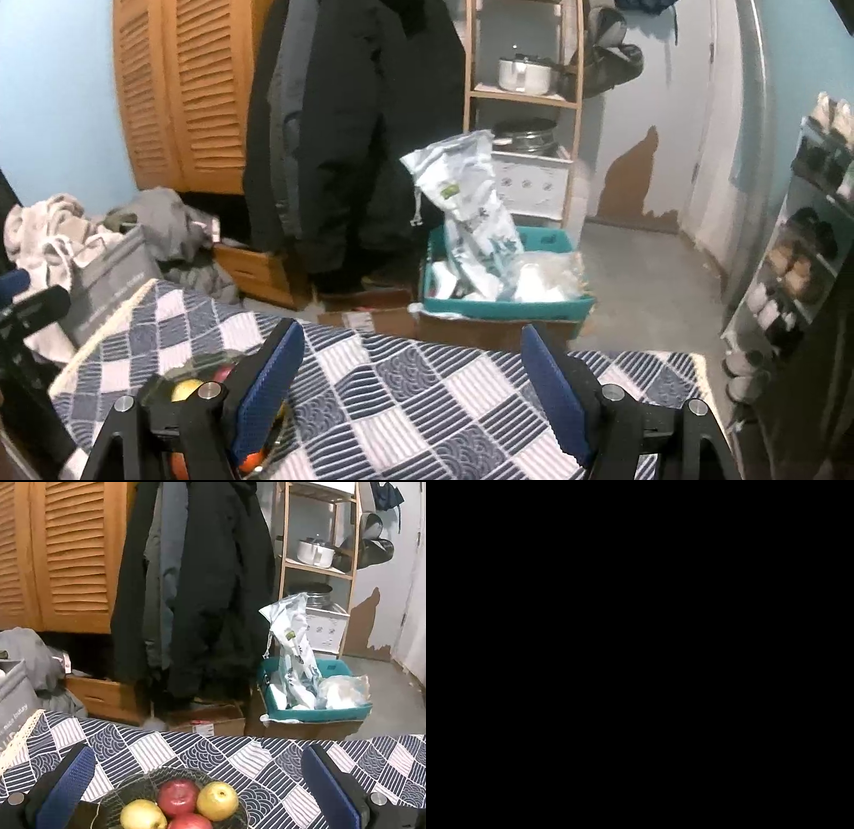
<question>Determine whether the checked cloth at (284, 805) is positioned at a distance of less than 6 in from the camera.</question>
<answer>No</answer>
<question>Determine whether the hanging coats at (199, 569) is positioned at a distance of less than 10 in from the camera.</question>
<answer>No</answer>
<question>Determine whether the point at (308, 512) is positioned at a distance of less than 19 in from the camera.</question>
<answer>No</answer>
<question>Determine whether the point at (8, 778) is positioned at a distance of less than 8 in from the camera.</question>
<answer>No</answer>
